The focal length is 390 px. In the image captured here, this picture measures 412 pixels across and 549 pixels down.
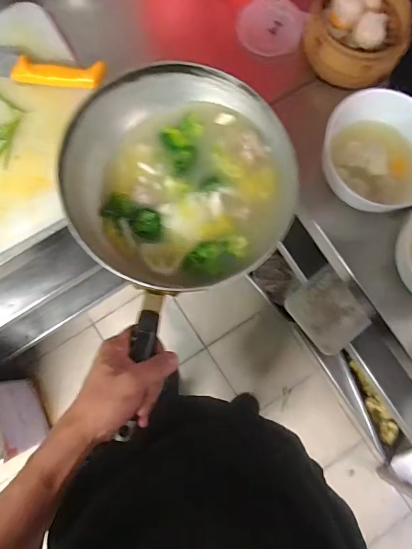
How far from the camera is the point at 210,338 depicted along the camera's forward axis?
1436mm

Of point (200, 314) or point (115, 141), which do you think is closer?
point (115, 141)

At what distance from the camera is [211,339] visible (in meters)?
1.44

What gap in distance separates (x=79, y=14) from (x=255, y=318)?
101.5cm

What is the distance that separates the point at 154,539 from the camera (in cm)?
41.0

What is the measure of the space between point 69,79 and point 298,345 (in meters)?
1.12

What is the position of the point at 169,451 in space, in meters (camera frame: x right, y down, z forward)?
(-0.045, 0.215, 0.460)

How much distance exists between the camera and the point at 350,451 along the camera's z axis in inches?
53.19

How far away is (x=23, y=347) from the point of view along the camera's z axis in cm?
125.3

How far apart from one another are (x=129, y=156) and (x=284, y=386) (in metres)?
1.13

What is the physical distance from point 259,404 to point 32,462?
3.832 feet

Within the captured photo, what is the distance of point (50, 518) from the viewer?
357mm

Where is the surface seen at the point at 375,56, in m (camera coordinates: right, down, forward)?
(0.280, -0.357, 0.666)

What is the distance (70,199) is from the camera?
1.553ft

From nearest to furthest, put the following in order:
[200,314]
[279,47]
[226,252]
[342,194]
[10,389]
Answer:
[226,252], [342,194], [279,47], [10,389], [200,314]

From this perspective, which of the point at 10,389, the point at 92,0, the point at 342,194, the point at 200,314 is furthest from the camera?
the point at 200,314

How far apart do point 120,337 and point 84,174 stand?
21.4 centimetres

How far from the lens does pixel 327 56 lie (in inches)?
25.63

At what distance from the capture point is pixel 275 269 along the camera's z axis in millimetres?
1105

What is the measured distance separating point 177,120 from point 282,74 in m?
0.29

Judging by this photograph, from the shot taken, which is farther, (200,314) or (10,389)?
(200,314)

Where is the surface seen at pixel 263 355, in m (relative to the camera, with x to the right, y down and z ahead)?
(0.215, 0.305, 1.441)

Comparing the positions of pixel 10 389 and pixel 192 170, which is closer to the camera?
pixel 192 170
